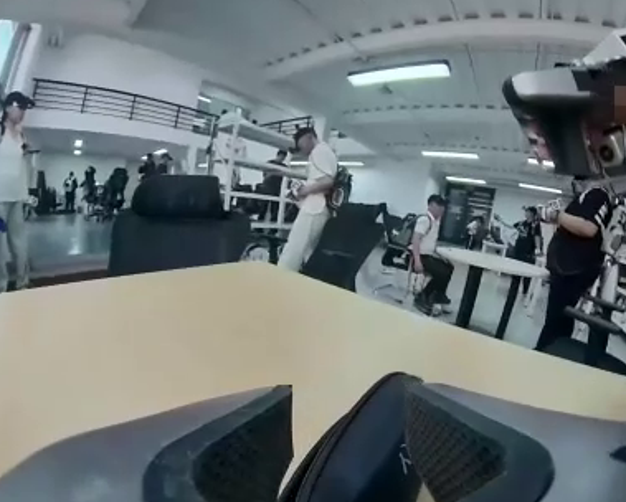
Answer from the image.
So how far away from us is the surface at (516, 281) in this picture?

60 inches

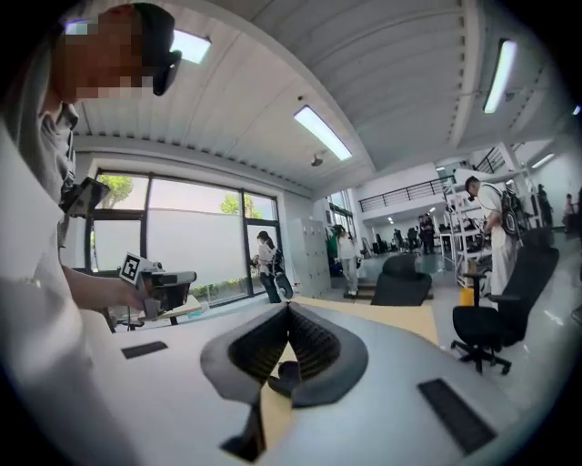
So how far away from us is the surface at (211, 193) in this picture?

93 inches

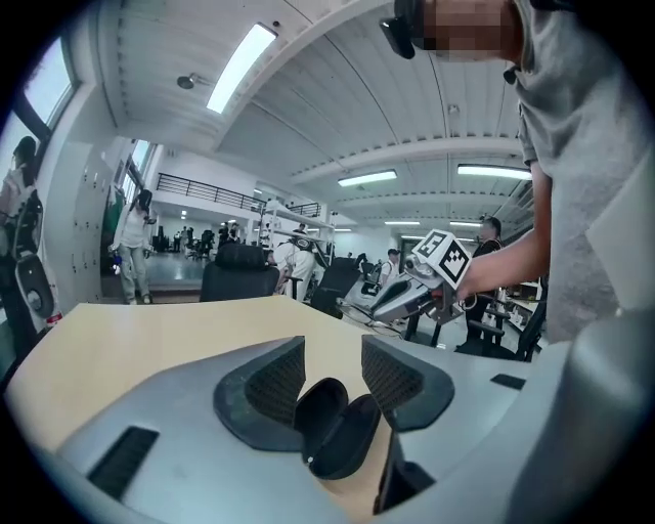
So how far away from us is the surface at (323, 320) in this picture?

25 inches

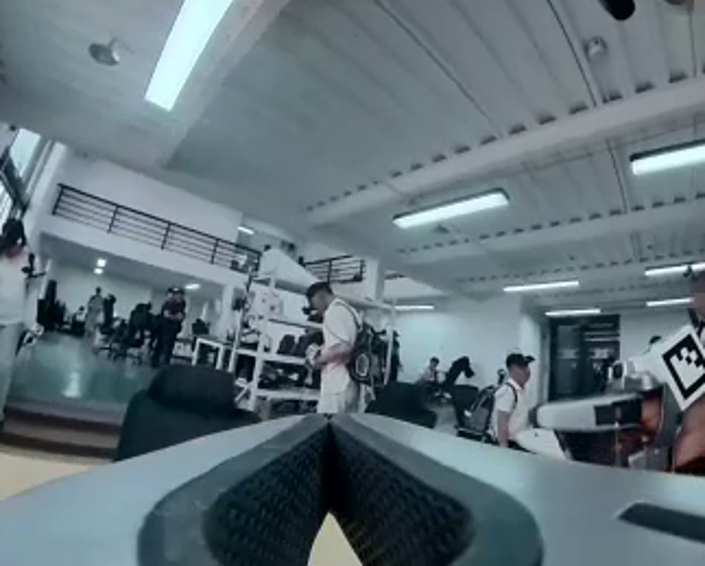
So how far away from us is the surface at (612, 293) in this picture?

172 inches

